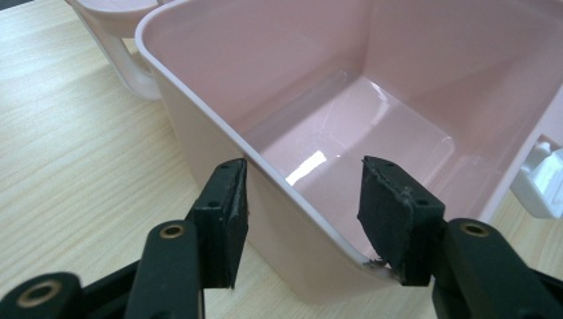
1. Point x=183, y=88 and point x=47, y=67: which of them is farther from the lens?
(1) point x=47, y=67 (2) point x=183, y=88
(1)
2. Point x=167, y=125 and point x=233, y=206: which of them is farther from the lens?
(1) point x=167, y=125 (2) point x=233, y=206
(1)
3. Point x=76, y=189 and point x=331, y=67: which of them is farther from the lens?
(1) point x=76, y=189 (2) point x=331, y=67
(2)
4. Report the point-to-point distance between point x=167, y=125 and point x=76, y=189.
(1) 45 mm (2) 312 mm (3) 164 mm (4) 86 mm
(4)
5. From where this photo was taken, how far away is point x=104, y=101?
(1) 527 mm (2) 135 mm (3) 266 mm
(3)
